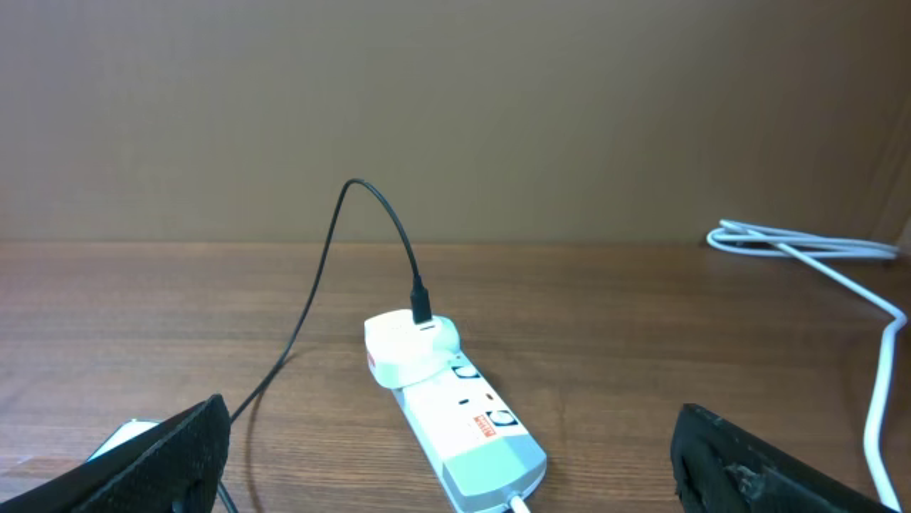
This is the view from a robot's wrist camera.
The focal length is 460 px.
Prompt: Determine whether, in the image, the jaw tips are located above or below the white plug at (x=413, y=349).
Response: The jaw tips appear below the white plug at (x=413, y=349) in the image.

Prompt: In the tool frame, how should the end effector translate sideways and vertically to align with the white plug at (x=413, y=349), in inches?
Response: To line the gripper up with the white plug at (x=413, y=349) in its own frame, it should move 1.1 in left and 5.2 in down.

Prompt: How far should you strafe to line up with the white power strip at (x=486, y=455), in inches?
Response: It's 0.8 in right.

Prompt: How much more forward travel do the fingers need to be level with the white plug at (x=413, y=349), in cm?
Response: Still 20.7 cm.

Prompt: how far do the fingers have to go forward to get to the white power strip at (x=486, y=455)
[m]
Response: The white power strip at (x=486, y=455) is 0.138 m ahead.

